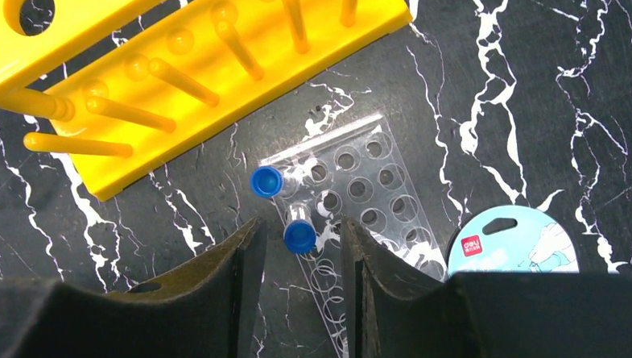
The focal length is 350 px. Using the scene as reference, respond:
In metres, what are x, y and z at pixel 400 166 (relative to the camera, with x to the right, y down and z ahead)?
(0.053, -0.008, 0.219)

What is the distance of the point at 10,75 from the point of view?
143mm

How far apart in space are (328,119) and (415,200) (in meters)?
0.076

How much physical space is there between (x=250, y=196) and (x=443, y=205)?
0.125 meters

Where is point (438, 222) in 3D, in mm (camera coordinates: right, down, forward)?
(79, 28, 223)

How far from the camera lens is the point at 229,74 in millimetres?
216

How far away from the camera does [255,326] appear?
0.231m

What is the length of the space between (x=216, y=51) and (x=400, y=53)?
116 mm

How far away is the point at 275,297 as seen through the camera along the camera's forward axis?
0.753ft

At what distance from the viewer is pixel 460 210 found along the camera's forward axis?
0.222 m

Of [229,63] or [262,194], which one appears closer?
[262,194]

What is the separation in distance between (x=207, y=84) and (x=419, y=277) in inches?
7.20

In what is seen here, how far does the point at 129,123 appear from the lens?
219mm

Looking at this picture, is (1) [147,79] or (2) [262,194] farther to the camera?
(1) [147,79]

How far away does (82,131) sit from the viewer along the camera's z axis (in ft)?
0.722

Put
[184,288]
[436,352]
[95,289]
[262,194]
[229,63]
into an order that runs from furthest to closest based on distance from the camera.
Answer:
[95,289] > [229,63] > [262,194] > [184,288] > [436,352]

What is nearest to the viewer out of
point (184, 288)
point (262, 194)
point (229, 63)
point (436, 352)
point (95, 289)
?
point (436, 352)

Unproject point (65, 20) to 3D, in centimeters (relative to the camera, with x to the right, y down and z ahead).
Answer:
(-10.1, -6.4, 14.1)

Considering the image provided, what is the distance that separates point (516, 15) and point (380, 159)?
125 mm

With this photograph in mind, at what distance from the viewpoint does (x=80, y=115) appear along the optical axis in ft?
0.722

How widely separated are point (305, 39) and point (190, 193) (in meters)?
0.122

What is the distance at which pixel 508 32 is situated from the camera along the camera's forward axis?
21.9cm

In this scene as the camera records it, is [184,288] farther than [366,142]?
No
